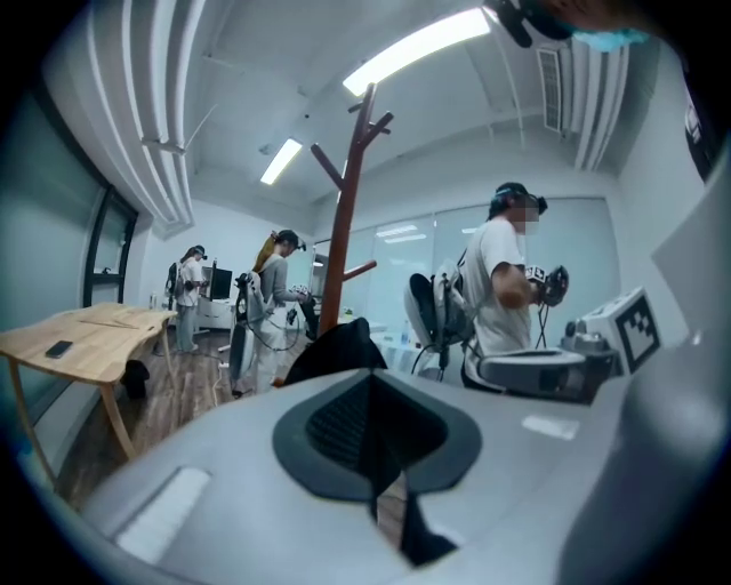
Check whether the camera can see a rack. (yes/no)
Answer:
yes
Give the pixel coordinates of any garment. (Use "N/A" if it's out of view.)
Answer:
(337, 349)
